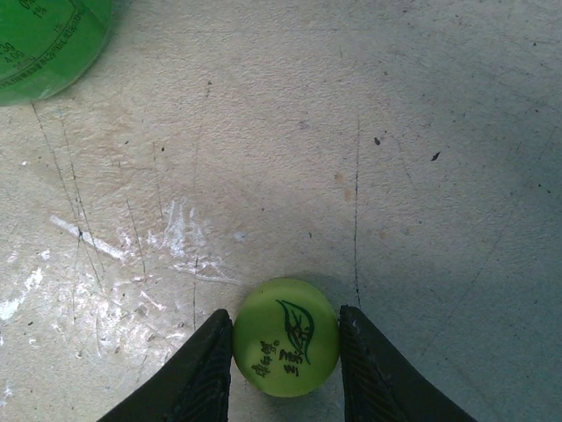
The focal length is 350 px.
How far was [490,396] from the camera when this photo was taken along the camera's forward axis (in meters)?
0.100

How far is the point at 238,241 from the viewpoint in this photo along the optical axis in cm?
10.3

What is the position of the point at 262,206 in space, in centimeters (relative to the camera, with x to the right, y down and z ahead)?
(-0.6, -0.1, 10.4)

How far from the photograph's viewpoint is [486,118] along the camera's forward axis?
10.3cm

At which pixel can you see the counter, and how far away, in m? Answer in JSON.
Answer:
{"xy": [395, 132], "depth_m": 0.104}

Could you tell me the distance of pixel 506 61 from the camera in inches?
4.08

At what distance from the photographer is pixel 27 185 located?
0.345ft

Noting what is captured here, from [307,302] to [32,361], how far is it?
0.282 ft

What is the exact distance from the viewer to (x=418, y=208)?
103 millimetres

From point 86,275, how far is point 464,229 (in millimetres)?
115

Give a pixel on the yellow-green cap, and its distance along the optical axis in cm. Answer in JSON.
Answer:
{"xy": [286, 349], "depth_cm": 9.0}

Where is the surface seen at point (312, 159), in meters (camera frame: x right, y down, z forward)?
(0.009, -0.015, 0.104)

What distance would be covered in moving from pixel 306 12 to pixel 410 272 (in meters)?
0.085

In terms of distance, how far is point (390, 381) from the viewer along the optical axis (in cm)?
5.8

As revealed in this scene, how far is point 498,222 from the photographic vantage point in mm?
102
